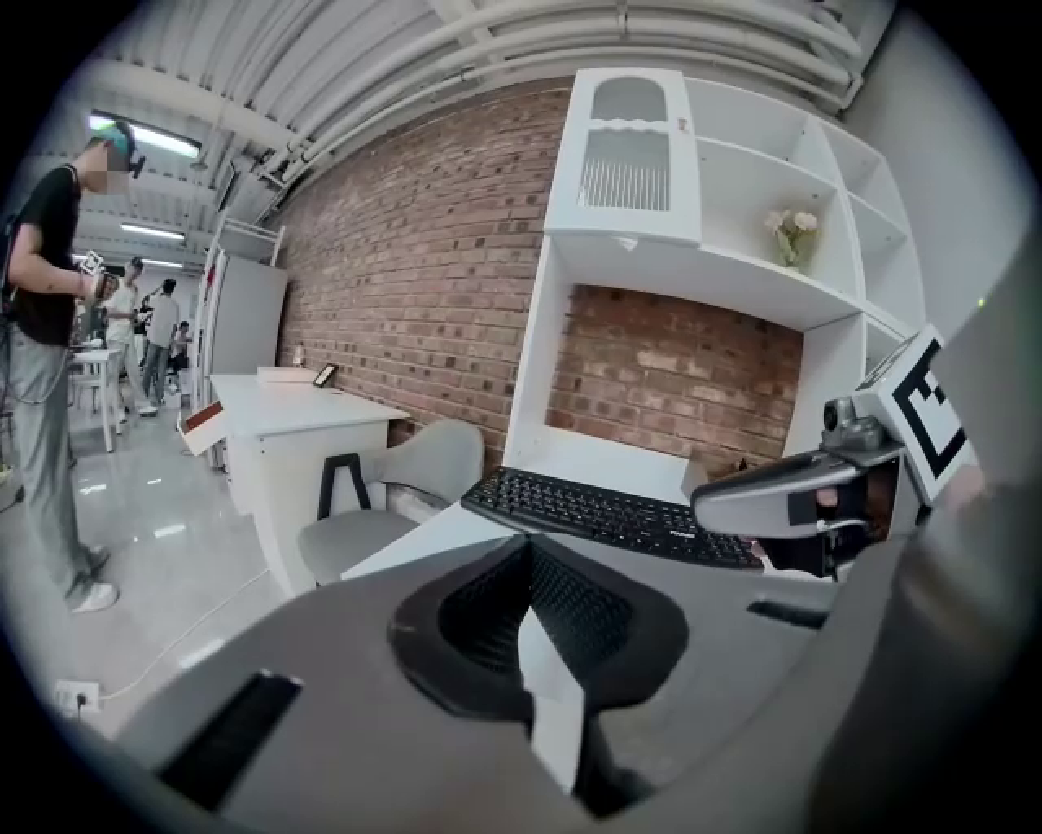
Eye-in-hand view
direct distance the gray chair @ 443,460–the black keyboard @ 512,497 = 0.481 meters.
